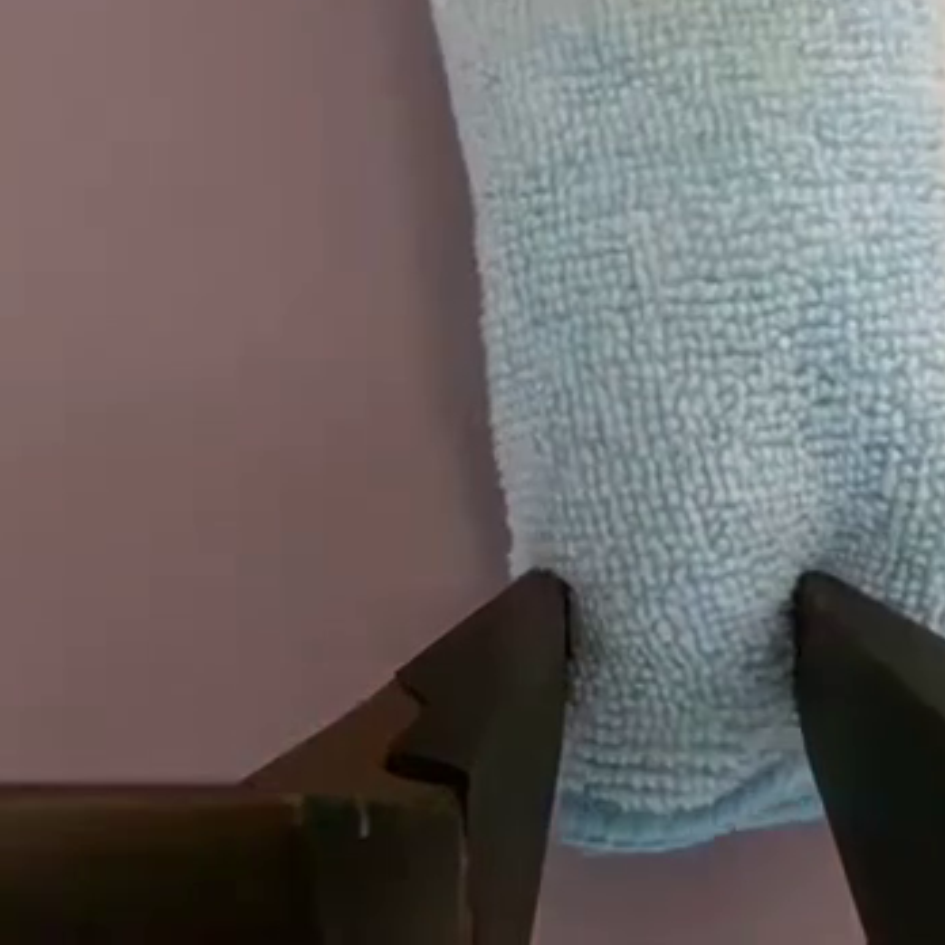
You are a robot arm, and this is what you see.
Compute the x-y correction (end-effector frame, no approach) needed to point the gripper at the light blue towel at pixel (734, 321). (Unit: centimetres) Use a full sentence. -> The in-plane displacement between the gripper axis and the light blue towel at pixel (734, 321) amounts to 0.6 cm right and 3.6 cm up.
